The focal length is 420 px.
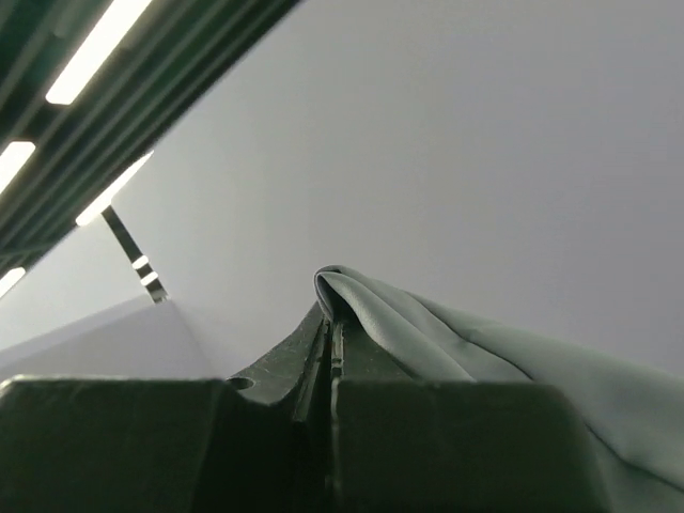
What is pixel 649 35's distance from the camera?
48.8 cm

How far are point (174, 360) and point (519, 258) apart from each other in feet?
2.615

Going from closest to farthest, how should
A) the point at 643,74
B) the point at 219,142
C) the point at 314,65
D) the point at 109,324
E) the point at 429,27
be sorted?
the point at 643,74 < the point at 429,27 < the point at 314,65 < the point at 219,142 < the point at 109,324

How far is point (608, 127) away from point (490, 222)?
0.197 m

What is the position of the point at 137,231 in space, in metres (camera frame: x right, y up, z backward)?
(-0.486, 0.052, -0.951)

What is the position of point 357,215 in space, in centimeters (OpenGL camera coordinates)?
(1.2, 6.7, -72.3)

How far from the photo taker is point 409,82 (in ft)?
2.019

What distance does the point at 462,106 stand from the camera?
0.597m

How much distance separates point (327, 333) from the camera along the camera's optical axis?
10.7 centimetres

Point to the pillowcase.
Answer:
[460,342]

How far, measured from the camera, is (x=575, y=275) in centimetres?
61.6

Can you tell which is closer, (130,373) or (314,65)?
(314,65)

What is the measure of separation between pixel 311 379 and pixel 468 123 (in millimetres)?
592

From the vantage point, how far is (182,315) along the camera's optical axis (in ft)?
3.252

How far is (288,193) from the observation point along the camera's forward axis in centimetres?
76.7

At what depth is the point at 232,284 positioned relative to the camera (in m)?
0.896

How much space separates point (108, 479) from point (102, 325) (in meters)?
1.023

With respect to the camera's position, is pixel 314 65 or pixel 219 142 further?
pixel 219 142
